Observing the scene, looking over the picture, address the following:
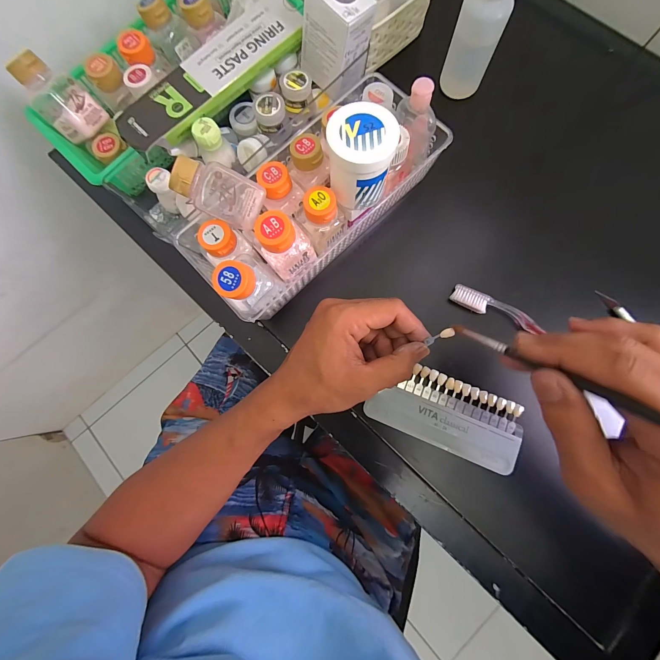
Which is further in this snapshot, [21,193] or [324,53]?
[21,193]

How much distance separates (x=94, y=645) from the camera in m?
0.20

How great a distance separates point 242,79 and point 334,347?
11.00 inches

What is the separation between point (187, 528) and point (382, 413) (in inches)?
8.47

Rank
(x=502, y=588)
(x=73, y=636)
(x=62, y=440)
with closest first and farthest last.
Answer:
(x=73, y=636) < (x=502, y=588) < (x=62, y=440)

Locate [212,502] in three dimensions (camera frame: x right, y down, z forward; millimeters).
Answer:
(-112, 165, 296)

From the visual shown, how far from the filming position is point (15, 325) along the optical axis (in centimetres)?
58.1

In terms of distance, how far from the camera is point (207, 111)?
0.928 feet

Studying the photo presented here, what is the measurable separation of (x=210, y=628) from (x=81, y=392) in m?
0.89

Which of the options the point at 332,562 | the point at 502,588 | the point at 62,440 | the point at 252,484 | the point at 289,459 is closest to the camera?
the point at 502,588

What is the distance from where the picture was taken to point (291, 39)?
0.29m

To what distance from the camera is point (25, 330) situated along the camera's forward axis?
1.995 feet

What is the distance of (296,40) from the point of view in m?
0.29

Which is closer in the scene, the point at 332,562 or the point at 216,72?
the point at 216,72

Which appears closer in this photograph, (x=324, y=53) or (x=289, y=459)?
(x=324, y=53)

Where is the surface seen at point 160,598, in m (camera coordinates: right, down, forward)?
(-0.154, 0.245, 0.285)

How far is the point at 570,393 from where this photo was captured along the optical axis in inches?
6.32

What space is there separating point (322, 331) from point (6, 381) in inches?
32.21

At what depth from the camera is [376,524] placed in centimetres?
40.4

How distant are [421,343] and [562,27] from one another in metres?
0.52

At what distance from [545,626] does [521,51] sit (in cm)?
71.0

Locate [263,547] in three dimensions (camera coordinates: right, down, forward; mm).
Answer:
(-69, 227, 323)

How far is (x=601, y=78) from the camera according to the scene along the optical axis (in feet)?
1.35
